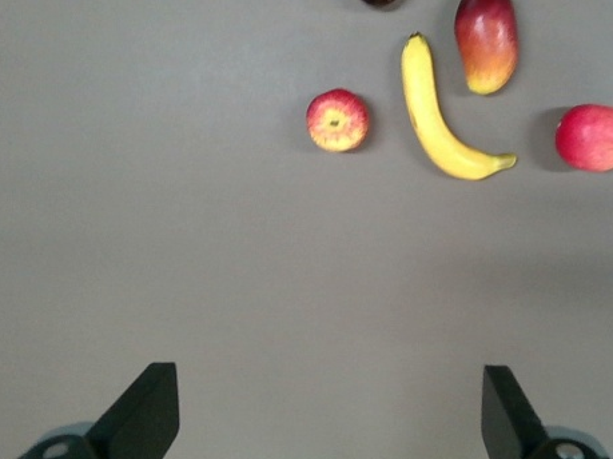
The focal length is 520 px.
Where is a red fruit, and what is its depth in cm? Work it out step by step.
Pixel: (593, 138)
Endpoints: (596, 104), (596, 171)
Size in pixels = 171 - 104 = 67 px
Physical size ≈ 7.2 cm
Distance from the camera = focal length * physical size / size in pixels = 520 * 7.2 / 67 = 55.9 cm
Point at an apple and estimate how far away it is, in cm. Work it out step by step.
Pixel: (338, 116)
Endpoints: (306, 120), (369, 120)
Size in pixels = 369 - 306 = 63 px
Physical size ≈ 7.1 cm
Distance from the camera = focal length * physical size / size in pixels = 520 * 7.1 / 63 = 58.6 cm
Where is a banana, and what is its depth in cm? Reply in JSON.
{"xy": [460, 160], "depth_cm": 59.9}
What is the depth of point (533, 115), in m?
0.61
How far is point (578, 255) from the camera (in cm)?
63.1
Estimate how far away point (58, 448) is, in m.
0.10
